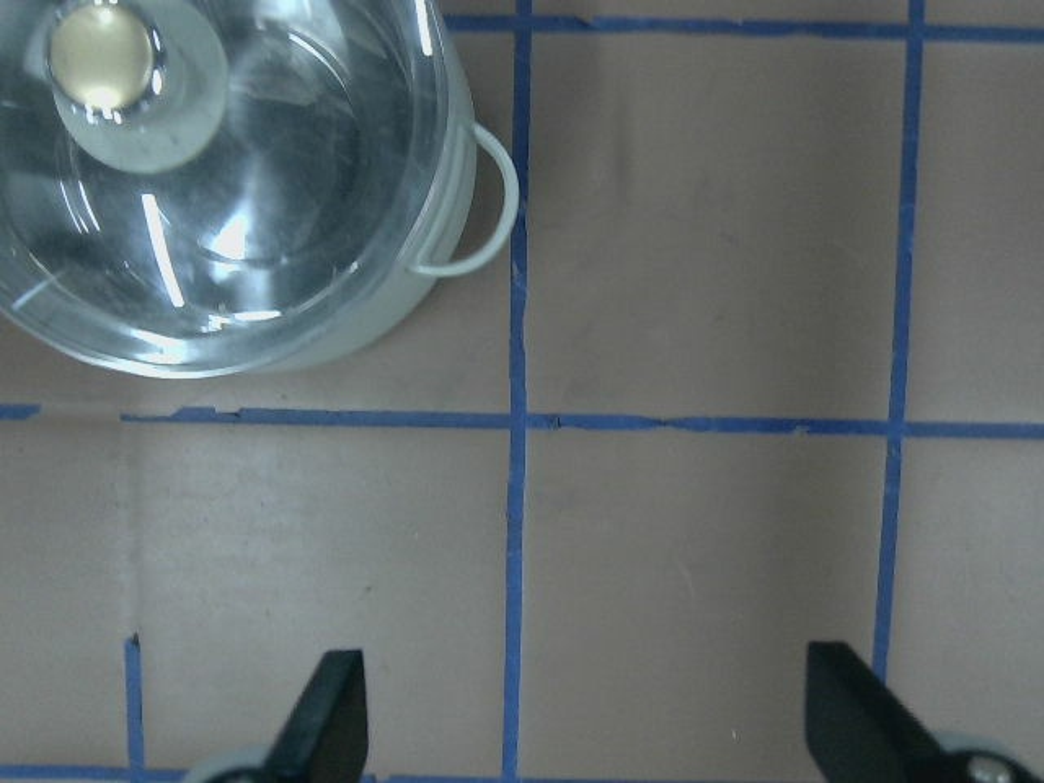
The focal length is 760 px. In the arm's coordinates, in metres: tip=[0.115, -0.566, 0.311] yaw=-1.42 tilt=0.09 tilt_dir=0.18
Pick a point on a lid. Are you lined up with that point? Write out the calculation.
Lid: at (139, 105)
Where the gripper would land: (548, 470)
Offset right in the image ≈ -0.147 m
Offset up in the image ≈ 0.162 m
Image right, in the arm's axes = (cos(yaw), sin(yaw)) = (cos(-1.42), sin(-1.42)) = (0.150, -0.989)
Image up, in the arm's axes = (-sin(yaw), cos(yaw)) = (0.989, 0.150)
Move = offset right × image right + offset up × image up = -0.147 × (0.150, -0.989) + 0.162 × (0.989, 0.150) = (0.138, 0.170) m
New position = tip + move = (0.115, -0.566) + (0.138, 0.170) = (0.253, -0.396) m
Length of the move = √(0.138² + 0.170²) = 0.219 m
Lined up (within 0.02 m)? 0.219 ≥ 0.02, so no
